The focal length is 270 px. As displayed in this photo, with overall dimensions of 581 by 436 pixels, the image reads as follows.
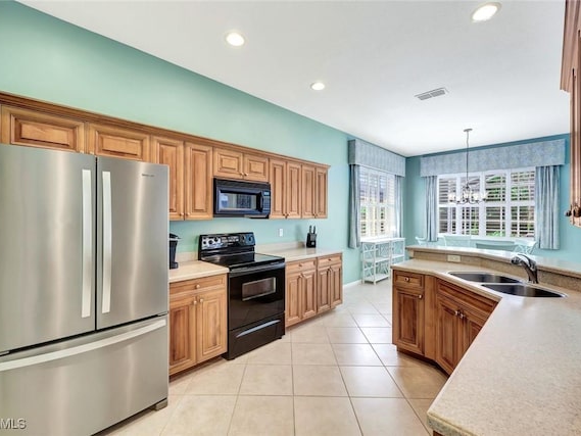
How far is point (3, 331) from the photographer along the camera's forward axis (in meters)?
1.39

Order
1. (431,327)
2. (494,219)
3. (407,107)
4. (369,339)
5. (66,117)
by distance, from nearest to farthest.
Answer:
1. (66,117)
2. (431,327)
3. (369,339)
4. (407,107)
5. (494,219)

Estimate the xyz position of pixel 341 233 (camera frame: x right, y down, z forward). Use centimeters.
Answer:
(95, 29, 517)

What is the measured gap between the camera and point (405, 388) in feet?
7.49

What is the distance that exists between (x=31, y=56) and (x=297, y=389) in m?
3.33

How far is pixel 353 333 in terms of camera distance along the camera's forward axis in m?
3.34

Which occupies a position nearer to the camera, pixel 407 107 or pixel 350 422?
pixel 350 422

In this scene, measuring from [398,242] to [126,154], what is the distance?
611cm

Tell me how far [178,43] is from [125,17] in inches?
16.8

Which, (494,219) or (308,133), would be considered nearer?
(308,133)

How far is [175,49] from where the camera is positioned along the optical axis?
2513 mm

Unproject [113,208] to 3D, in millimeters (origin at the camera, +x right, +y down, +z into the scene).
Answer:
(-1150, -60, 1743)

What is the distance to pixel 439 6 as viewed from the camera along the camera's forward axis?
79.3 inches

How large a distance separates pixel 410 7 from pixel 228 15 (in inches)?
53.3

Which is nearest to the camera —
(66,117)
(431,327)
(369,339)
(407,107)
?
(66,117)

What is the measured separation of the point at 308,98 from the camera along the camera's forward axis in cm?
362

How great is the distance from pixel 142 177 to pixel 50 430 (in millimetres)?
1574

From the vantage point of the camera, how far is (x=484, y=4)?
2.00 meters

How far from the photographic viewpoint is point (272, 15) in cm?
208

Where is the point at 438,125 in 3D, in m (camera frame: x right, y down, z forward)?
(2.49, -1.56, 4.69)

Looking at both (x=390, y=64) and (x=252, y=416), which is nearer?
(x=252, y=416)

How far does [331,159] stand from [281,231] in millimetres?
1772

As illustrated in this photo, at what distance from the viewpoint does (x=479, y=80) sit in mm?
3105
